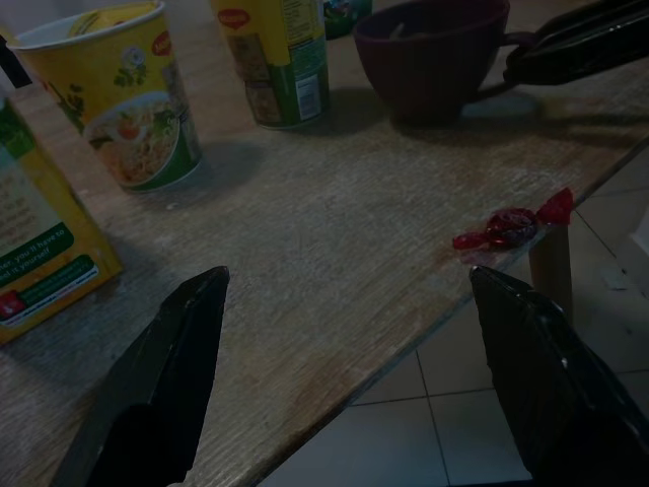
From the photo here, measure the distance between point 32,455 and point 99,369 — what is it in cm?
3.9

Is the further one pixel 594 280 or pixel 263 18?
pixel 594 280

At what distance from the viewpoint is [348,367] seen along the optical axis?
177 mm

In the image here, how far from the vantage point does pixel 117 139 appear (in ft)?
0.863

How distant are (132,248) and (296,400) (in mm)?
151

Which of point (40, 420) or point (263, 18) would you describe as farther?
point (263, 18)

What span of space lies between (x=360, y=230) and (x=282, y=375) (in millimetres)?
95

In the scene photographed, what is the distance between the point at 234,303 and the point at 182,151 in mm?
143

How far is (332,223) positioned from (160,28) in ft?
0.509

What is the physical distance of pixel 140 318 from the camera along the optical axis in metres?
0.211

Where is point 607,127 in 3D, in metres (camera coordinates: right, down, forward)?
(0.186, -0.075, 0.268)

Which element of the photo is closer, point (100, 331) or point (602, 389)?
point (602, 389)

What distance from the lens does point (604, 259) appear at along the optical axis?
3.028 feet

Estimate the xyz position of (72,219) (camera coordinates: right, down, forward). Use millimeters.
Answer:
(-125, -10, 200)

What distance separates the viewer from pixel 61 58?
22.0 cm

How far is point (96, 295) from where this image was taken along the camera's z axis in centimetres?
22.8

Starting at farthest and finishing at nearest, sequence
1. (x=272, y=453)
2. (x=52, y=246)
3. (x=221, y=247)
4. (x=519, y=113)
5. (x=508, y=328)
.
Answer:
(x=519, y=113)
(x=221, y=247)
(x=52, y=246)
(x=272, y=453)
(x=508, y=328)

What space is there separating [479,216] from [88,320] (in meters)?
0.219

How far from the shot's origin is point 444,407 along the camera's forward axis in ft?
2.729

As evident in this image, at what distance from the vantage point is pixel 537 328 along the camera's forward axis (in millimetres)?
76

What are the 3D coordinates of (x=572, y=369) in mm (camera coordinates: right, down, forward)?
(40, 21, 67)

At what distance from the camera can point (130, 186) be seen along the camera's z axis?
0.299 metres

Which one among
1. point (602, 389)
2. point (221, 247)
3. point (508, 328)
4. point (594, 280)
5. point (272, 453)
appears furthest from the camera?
point (594, 280)
